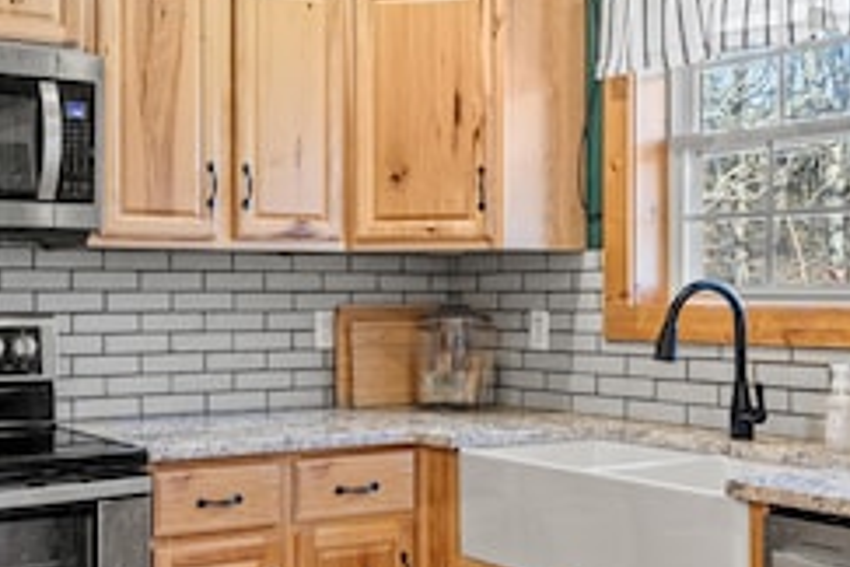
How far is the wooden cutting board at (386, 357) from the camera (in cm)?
395.1
